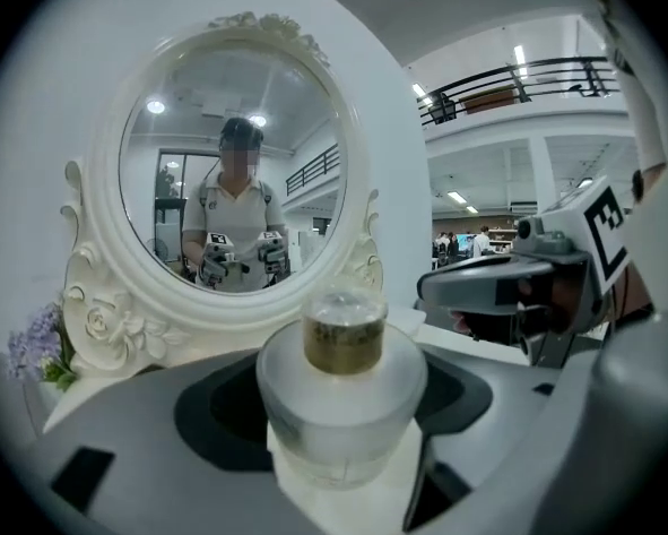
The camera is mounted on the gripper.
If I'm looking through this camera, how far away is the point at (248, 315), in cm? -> 25.1 centimetres.
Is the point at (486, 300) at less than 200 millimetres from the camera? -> Yes.
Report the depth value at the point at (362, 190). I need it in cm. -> 38.5 centimetres.
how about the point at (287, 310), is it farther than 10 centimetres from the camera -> Yes.
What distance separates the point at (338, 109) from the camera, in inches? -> 13.2 inches.
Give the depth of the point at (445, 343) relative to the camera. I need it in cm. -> 41.4 centimetres.
